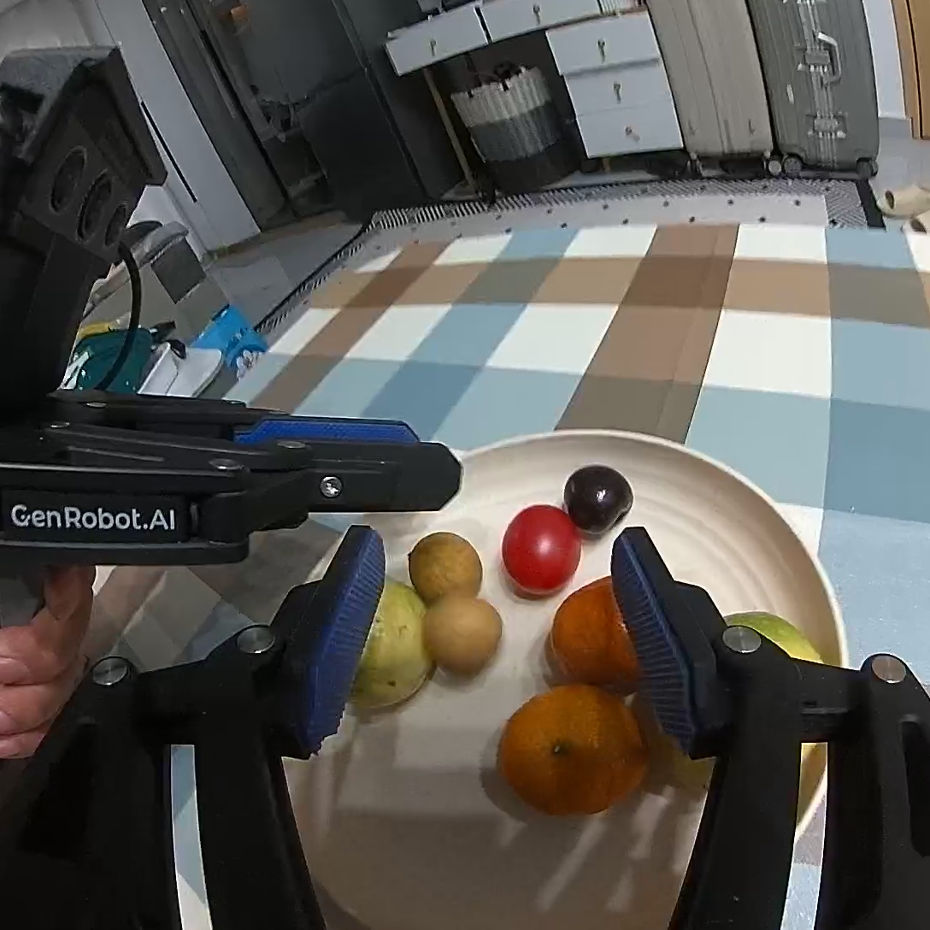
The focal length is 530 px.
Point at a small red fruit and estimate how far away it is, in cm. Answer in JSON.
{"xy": [541, 545], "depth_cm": 17.1}
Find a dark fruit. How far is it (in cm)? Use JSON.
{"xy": [598, 496], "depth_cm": 17.8}
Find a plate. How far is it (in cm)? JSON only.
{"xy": [413, 831], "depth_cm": 13.1}
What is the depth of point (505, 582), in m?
0.19
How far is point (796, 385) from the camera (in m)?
0.22
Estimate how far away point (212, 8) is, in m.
1.69
